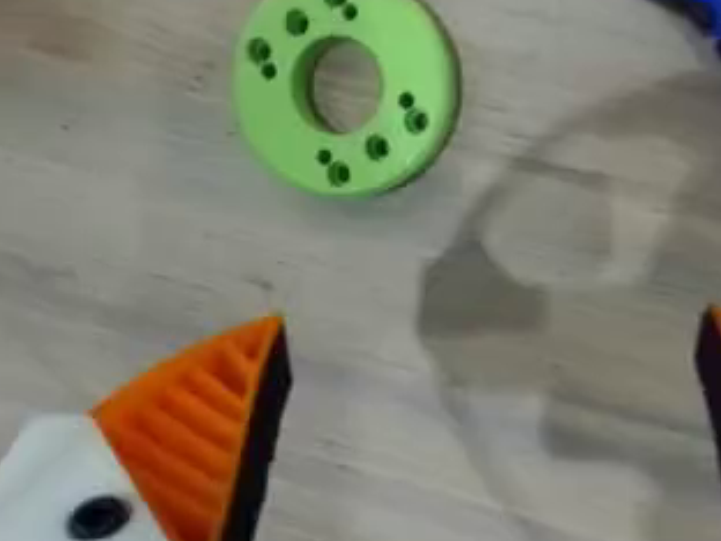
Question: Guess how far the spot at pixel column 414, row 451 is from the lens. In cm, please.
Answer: 37.3 cm.

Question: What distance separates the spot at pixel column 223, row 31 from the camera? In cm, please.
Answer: 37.0 cm.

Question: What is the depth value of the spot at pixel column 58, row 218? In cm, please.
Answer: 40.6 cm.

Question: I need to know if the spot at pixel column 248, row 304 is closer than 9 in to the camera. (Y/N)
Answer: N.

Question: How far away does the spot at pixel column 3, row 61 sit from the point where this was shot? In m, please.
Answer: 0.402 m.

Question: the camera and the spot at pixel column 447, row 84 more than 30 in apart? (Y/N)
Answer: N.

